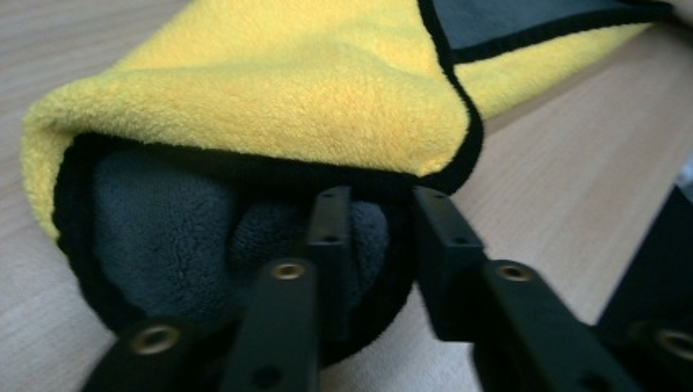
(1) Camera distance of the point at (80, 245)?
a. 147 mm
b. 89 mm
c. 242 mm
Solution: b
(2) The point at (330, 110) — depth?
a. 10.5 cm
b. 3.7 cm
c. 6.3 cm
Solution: a
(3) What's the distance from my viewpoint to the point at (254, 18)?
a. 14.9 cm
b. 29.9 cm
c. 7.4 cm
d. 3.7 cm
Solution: a
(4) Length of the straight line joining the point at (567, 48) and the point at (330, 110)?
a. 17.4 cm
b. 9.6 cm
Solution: a
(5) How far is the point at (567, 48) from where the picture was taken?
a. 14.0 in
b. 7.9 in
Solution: b
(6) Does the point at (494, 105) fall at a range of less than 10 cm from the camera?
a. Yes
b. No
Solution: b
